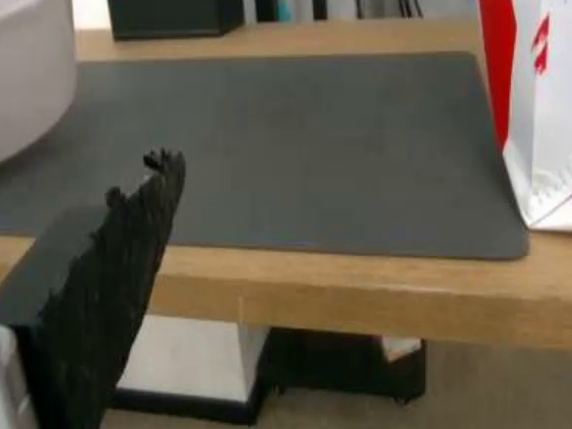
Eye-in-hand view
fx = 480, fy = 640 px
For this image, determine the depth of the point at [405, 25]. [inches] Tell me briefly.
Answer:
Close to 30.7 inches.
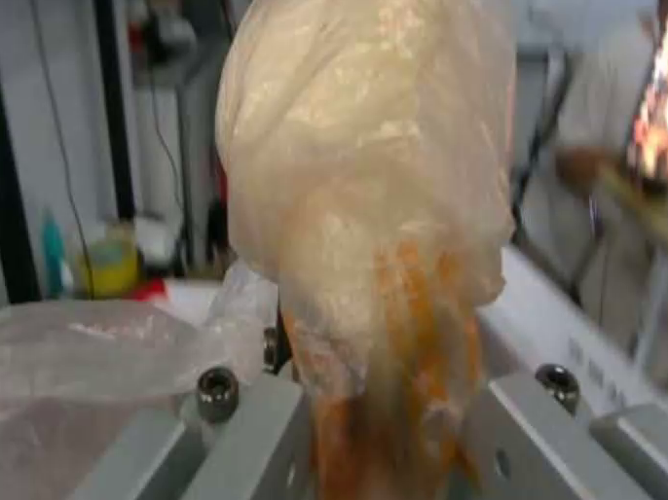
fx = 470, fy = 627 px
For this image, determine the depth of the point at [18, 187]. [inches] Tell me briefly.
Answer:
Close to 32.8 inches.
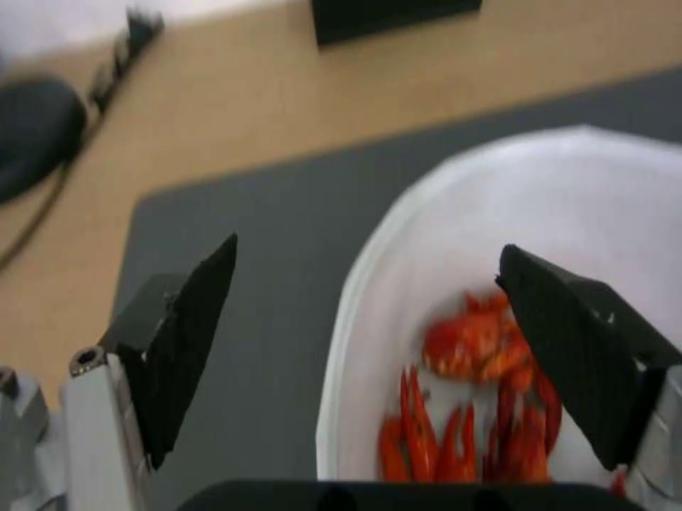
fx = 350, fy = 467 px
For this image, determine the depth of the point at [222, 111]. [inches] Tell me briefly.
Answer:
Close to 15.4 inches.
